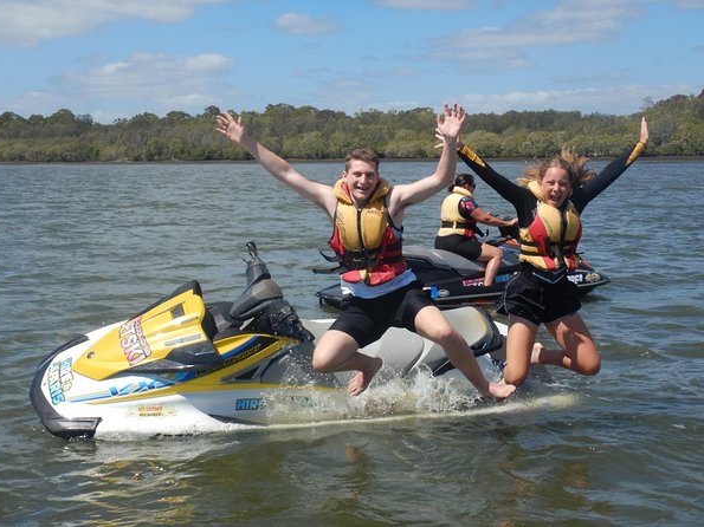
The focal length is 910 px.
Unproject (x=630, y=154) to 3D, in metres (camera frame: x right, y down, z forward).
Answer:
(1.99, -0.78, 6.51)

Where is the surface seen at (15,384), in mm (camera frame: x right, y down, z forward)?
(-2637, 952, 7093)

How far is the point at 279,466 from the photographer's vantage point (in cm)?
547

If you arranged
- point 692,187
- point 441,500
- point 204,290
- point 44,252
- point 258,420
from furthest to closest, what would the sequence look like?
point 692,187, point 44,252, point 204,290, point 258,420, point 441,500

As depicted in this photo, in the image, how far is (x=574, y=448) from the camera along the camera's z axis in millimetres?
5798

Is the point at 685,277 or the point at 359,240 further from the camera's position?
the point at 685,277

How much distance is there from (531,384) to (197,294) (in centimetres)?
263

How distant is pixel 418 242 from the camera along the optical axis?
59.1 feet

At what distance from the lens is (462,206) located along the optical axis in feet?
33.3

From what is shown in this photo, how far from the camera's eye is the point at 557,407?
664cm

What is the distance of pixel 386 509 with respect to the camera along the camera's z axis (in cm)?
487

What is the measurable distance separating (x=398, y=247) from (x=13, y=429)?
2.89m

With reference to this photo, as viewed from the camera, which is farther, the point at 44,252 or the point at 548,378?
the point at 44,252

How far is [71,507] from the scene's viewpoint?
16.0 feet

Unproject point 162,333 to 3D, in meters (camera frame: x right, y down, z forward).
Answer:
(-1.20, 0.45, 5.75)

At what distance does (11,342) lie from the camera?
27.7 ft

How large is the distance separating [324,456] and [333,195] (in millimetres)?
1630

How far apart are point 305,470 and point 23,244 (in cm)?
1339

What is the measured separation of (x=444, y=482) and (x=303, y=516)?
91 centimetres

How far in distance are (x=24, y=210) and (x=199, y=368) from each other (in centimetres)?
2302

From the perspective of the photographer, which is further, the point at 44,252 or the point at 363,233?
the point at 44,252

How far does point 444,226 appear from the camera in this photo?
10463 millimetres

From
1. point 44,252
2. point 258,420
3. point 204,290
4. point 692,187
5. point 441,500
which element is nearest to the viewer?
point 441,500
